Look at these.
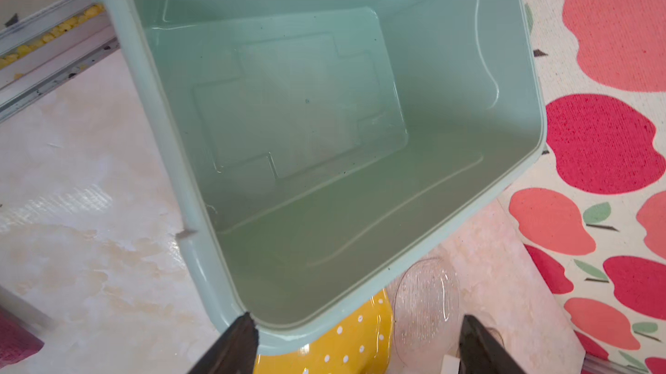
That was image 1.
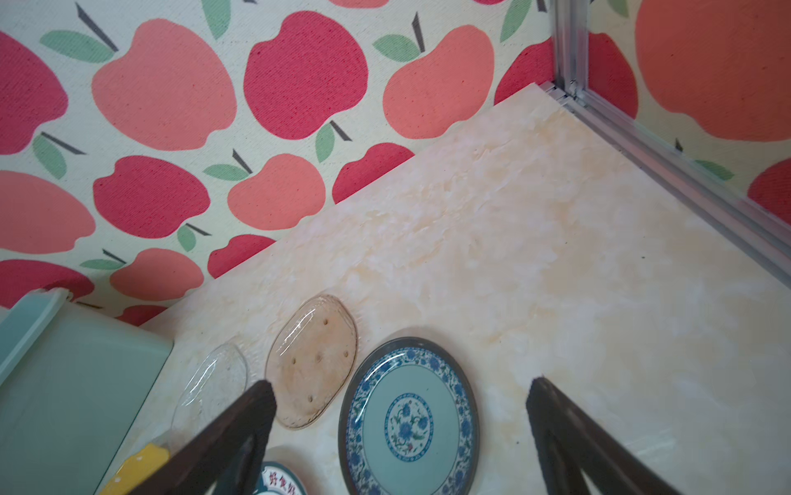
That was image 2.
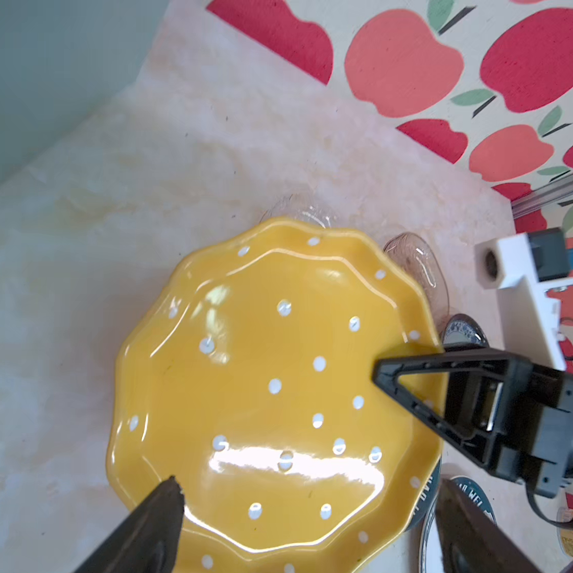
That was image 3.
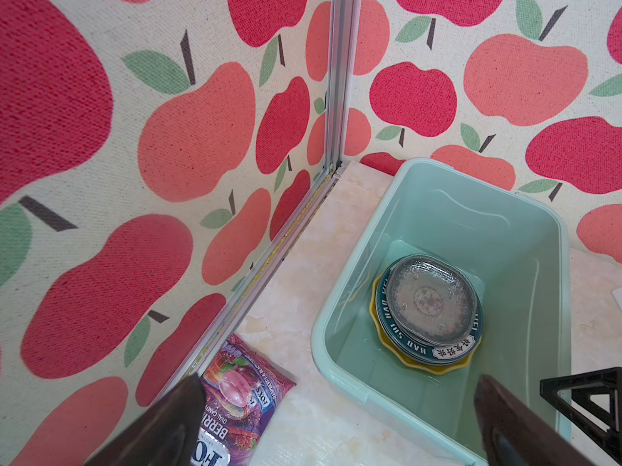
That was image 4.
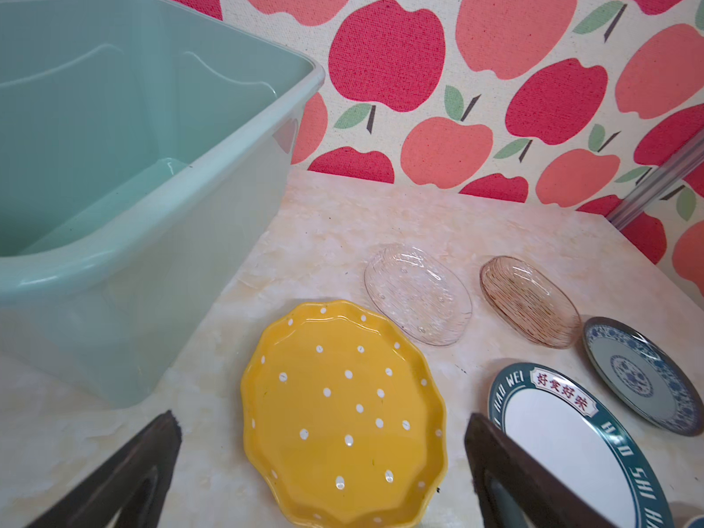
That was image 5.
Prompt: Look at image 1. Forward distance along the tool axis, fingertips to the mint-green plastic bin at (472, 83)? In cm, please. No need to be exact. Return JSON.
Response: {"value_cm": 31}

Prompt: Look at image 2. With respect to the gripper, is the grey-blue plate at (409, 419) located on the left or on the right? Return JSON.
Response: {"value": "right"}

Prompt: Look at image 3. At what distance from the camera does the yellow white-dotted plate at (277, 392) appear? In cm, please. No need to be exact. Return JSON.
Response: {"value_cm": 20}

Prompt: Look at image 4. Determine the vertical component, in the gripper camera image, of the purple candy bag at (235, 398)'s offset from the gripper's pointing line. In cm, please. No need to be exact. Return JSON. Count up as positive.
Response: {"up_cm": -29}

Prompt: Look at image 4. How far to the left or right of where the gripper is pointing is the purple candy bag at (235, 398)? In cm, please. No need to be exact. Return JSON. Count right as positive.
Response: {"right_cm": -14}

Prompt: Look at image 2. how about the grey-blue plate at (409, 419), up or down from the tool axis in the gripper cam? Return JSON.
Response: {"value": "down"}

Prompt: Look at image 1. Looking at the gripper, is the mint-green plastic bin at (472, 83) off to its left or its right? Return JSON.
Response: {"value": "right"}

